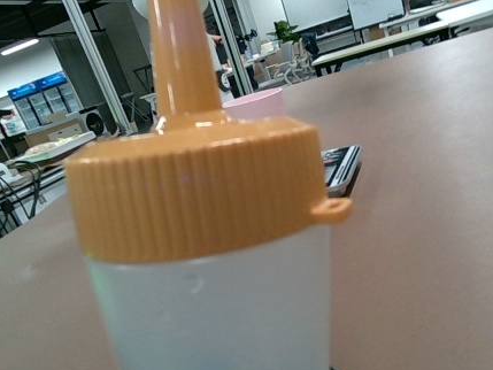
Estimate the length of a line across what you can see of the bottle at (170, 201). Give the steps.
True size ≈ 5.9 cm
Opposite edges: (70, 201), (351, 201)
Apparent size = 351 - 70 = 281 px
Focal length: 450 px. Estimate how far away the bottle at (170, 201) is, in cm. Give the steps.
Distance = focal length · true size / apparent size = 450 · 5.9 / 281 = 9.4 cm
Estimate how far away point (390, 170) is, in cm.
51.9
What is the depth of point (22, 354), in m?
0.370
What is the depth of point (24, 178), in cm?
158.6
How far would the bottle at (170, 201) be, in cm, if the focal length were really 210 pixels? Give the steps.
Distance = focal length · true size / apparent size = 210 · 5.9 / 281 = 4.4 cm
